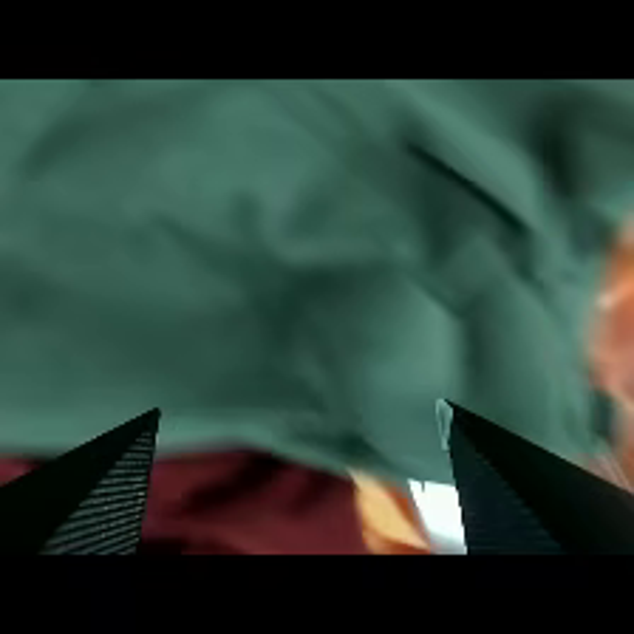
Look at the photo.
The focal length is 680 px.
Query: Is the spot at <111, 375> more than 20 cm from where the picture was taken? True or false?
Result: True.
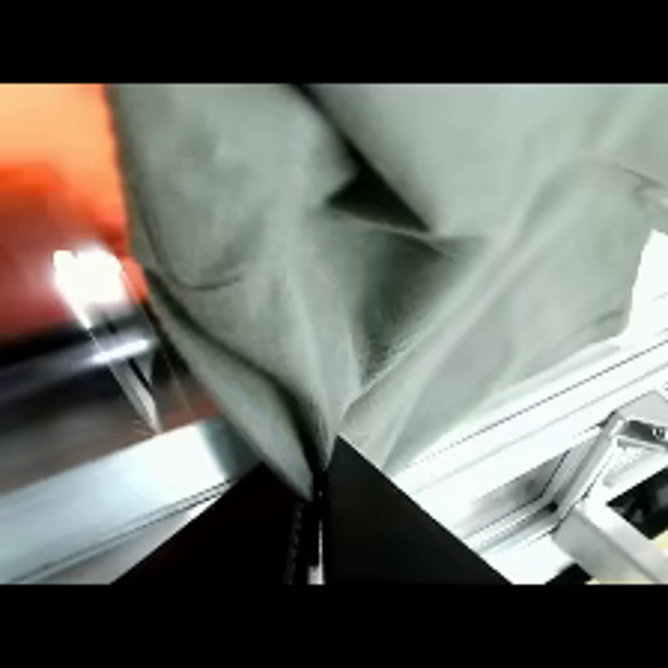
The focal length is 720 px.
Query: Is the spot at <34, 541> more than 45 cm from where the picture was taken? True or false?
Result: False.
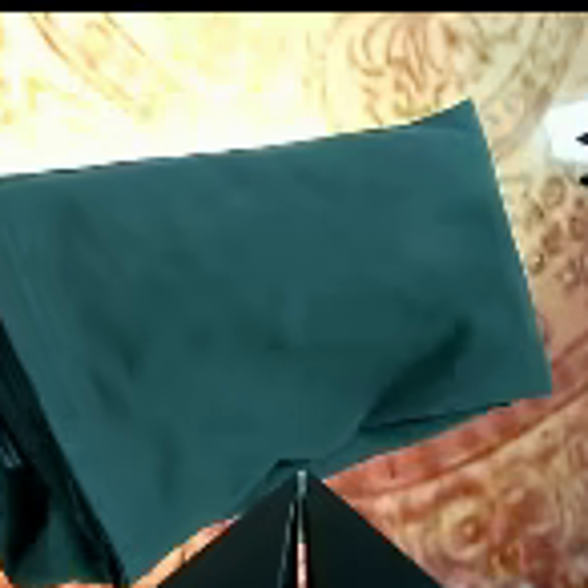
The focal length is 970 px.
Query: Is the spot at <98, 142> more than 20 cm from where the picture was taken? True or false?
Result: True.
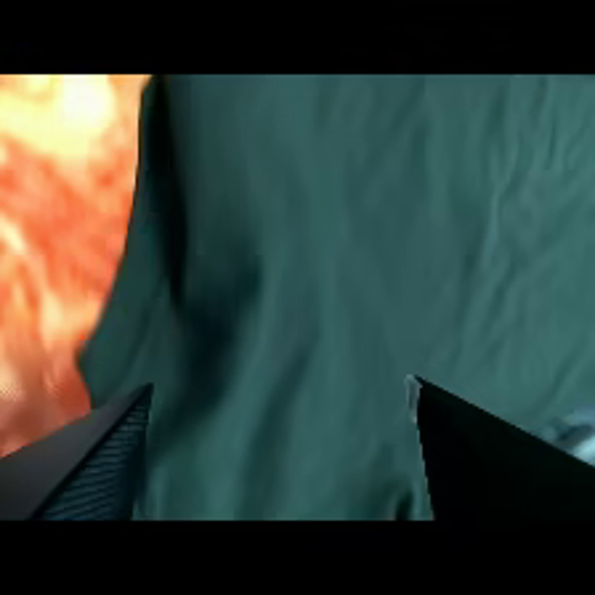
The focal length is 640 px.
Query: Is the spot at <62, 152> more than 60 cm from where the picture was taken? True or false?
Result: False.
